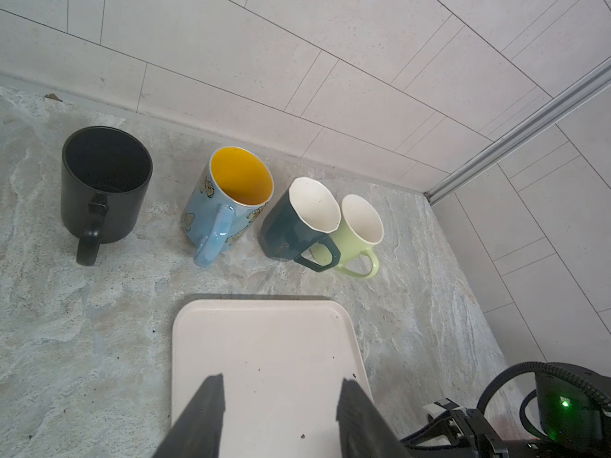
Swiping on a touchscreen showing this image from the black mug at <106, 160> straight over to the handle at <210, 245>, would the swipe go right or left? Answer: right
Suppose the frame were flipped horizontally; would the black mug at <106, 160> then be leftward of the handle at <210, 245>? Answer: no
